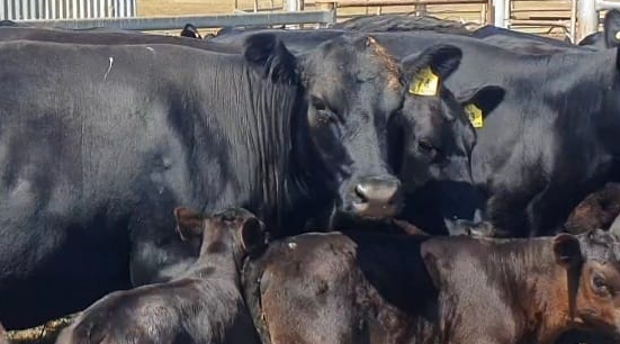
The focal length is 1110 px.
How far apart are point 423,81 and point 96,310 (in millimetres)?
2283

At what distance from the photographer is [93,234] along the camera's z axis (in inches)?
182

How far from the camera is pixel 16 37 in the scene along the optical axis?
7.63m

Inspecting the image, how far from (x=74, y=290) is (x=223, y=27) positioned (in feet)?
23.6

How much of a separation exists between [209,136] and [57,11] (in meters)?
14.3

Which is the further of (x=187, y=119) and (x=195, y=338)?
(x=187, y=119)

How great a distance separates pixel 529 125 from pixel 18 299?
3.03 meters

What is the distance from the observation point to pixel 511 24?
1618 cm

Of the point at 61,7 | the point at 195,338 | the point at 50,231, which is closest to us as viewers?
the point at 195,338

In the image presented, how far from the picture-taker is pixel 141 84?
4.90 meters

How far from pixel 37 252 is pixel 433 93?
6.72ft

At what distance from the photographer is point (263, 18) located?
475 inches

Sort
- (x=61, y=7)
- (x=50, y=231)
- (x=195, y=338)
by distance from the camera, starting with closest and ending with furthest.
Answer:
(x=195, y=338) < (x=50, y=231) < (x=61, y=7)

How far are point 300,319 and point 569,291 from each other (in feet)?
3.92

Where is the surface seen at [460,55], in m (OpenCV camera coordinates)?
(0.73, -0.57, 5.54)

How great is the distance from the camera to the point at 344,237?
15.0 ft

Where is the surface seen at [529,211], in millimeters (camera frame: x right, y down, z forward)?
(1180, 218, 6172)

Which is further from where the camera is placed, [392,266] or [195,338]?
[392,266]

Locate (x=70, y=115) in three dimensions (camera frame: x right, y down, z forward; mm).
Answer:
(-1029, -246, 4718)

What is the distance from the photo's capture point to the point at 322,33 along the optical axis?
8.05 meters

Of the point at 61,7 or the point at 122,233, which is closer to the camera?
the point at 122,233

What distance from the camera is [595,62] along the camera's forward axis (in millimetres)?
6225

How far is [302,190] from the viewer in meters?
5.17
